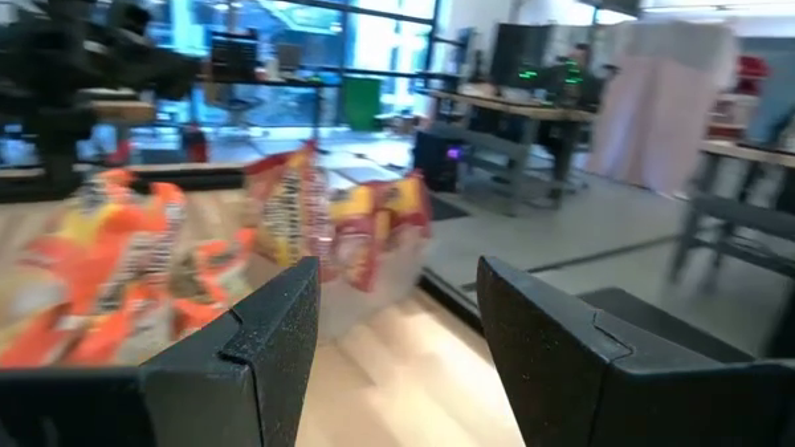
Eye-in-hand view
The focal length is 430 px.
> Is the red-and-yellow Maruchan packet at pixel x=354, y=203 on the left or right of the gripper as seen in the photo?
left
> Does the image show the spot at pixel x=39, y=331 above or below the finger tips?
below
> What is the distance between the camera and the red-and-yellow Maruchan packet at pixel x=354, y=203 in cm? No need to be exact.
40 centimetres
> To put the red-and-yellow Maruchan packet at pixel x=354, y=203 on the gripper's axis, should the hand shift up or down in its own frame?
down
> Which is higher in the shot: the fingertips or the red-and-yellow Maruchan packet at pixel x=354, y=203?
the red-and-yellow Maruchan packet at pixel x=354, y=203
